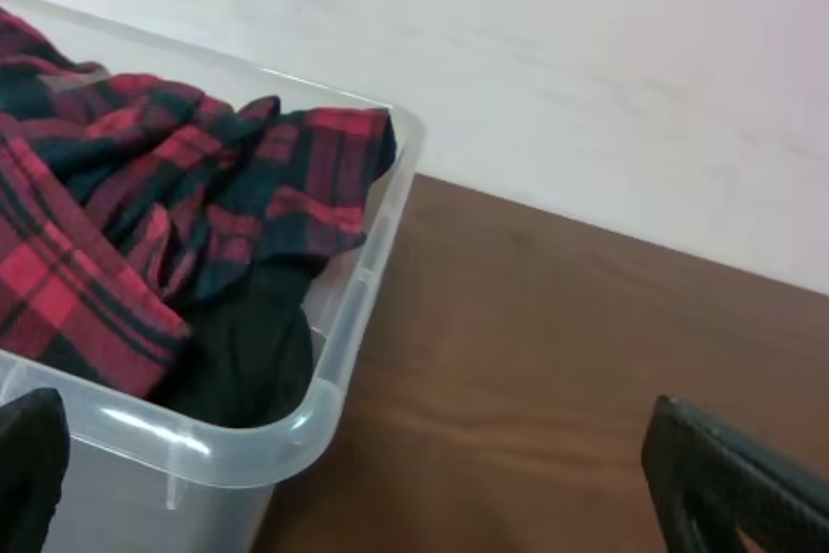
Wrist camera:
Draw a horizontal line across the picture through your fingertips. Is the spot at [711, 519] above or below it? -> The spot at [711, 519] appears below the fingertips in the picture.
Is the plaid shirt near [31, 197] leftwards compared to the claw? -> yes
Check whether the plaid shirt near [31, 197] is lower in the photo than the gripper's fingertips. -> No.
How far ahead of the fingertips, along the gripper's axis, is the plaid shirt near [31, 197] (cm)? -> I'd say 12 cm.
